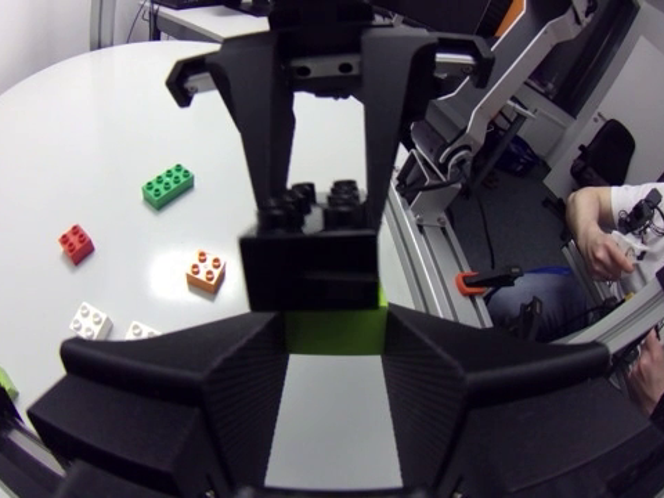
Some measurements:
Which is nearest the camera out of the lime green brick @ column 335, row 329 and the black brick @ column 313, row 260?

The black brick.

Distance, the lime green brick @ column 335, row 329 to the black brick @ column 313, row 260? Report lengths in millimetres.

Approximately 40 millimetres.

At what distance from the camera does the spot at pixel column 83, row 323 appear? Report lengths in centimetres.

Approximately 21.2 centimetres.

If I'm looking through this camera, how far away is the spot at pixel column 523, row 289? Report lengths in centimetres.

Approximately 64.3 centimetres.

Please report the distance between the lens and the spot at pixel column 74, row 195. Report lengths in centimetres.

Approximately 29.5 centimetres.

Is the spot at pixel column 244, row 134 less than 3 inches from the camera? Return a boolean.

False

